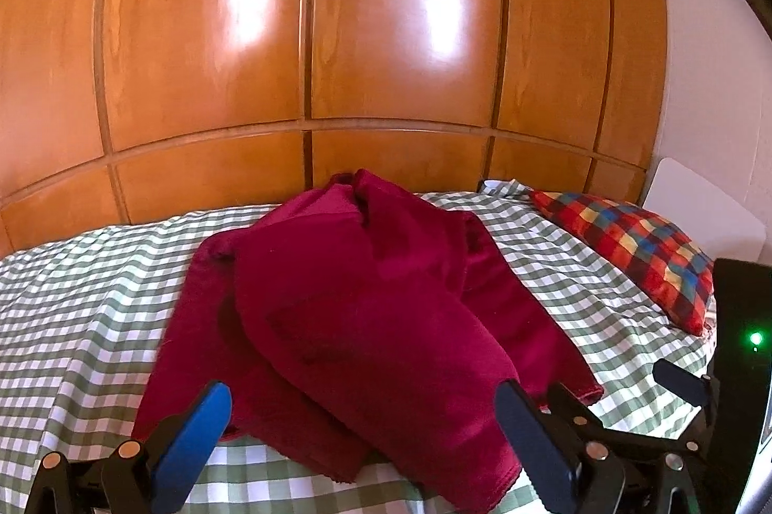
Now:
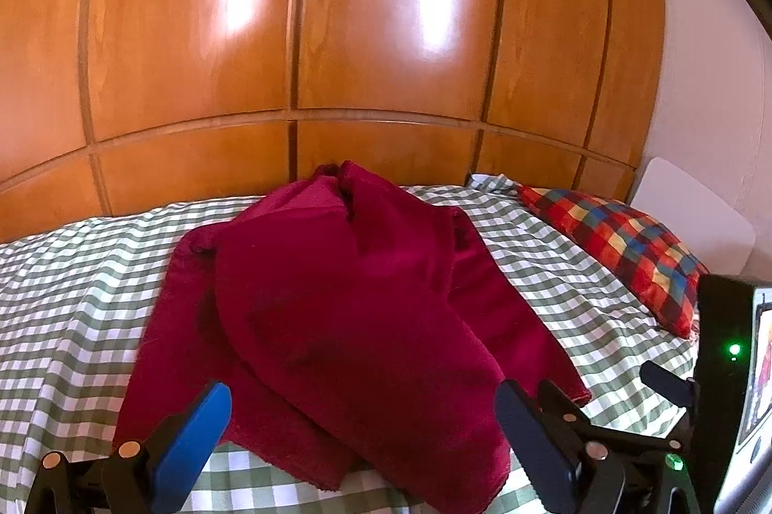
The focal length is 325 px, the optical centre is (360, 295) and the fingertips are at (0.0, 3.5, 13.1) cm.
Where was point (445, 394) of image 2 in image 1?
[458, 391]
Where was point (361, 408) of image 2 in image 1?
[376, 401]
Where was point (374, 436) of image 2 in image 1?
[389, 431]
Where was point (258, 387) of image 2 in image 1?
[276, 385]
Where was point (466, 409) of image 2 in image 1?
[479, 406]
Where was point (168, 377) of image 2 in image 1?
[188, 375]
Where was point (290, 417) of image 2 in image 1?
[307, 412]
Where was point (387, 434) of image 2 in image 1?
[401, 427]
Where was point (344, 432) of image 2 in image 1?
[361, 427]
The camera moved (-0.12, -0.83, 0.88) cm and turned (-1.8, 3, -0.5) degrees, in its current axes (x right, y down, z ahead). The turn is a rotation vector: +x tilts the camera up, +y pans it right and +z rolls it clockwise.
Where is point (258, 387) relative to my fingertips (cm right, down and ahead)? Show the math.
In image 1: (276, 385)
Lens distortion: too large to triangulate
Depth ~ 19.7 cm
Right of the camera ~ -6.7 cm
Down from the camera ~ 6.0 cm
From the fingertips = (right, down, depth) - fingertips = (-6.7, 6.0, 19.7) - (0.0, 3.5, 13.1) = (-6.7, 2.5, 6.6) cm
Between the fingers? no
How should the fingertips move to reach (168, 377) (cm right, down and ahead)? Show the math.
In image 1: (188, 375)
Lens distortion: too large to triangulate
Depth ~ 22.0 cm
Right of the camera ~ -15.3 cm
Down from the camera ~ 6.6 cm
From the fingertips = (right, down, depth) - fingertips = (-15.3, 6.6, 22.0) - (0.0, 3.5, 13.1) = (-15.3, 3.1, 8.9) cm
Between the fingers? no
